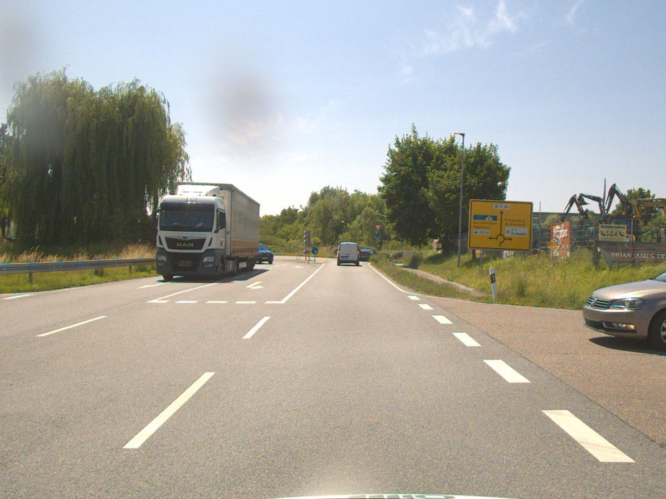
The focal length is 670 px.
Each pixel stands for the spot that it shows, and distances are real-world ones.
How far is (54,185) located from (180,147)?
9.97 metres

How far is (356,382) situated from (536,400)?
1.95 meters

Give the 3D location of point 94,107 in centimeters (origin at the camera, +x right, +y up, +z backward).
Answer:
(-1747, 995, -5019)

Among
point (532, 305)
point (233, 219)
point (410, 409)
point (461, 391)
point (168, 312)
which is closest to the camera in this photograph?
point (410, 409)

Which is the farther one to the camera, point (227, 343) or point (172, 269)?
point (172, 269)

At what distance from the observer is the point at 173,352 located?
9636mm

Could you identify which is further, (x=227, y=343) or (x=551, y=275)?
(x=551, y=275)

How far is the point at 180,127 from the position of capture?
183 ft

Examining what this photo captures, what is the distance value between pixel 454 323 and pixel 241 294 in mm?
8726

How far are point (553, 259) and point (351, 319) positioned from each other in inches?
651

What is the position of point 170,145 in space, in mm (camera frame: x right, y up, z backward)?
(-12939, 7950, -54334)

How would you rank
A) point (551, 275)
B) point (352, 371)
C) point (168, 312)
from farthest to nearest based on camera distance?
point (551, 275) → point (168, 312) → point (352, 371)

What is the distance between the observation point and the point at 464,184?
4315cm

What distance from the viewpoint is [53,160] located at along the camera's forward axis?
5292 cm

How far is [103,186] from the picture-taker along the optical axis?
50.5m

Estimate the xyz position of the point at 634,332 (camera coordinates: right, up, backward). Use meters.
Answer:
(4.47, -1.17, -9.78)

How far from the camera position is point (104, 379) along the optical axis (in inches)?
307

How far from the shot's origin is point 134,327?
40.2 ft

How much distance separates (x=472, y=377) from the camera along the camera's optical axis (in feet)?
25.7

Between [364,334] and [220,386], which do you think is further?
[364,334]

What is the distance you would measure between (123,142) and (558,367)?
47500 millimetres

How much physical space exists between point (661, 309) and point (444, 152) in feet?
156

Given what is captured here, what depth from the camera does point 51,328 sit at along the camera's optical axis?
12122 mm
